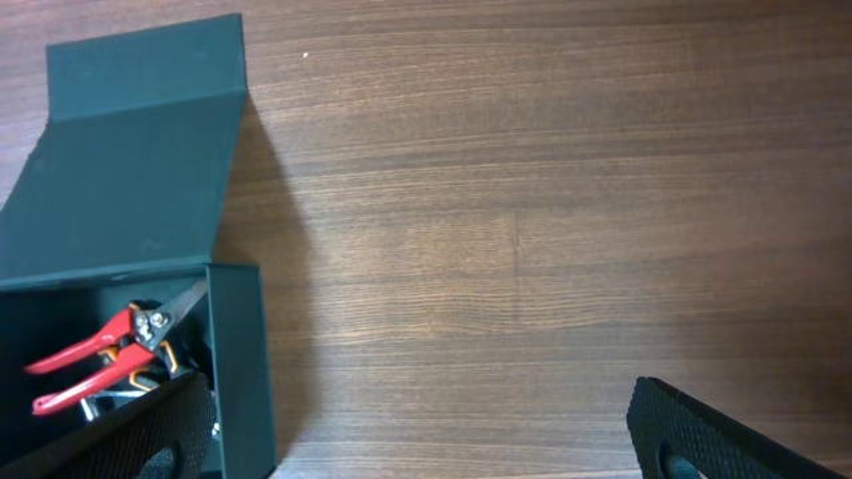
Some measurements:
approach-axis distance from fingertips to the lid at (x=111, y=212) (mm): 248
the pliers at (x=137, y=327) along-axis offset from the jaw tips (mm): 220
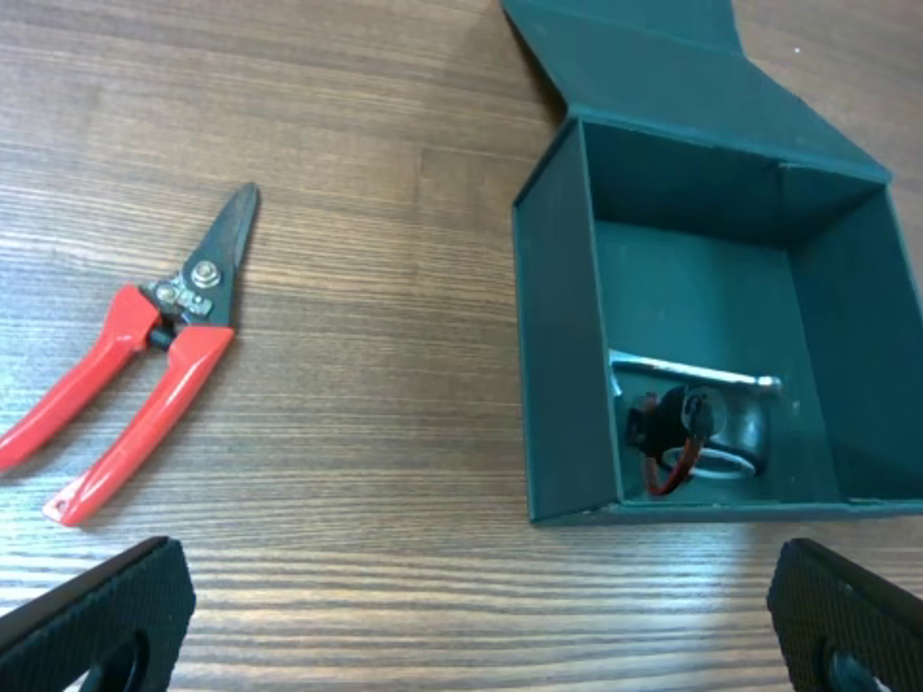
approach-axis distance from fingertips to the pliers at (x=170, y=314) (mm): 178
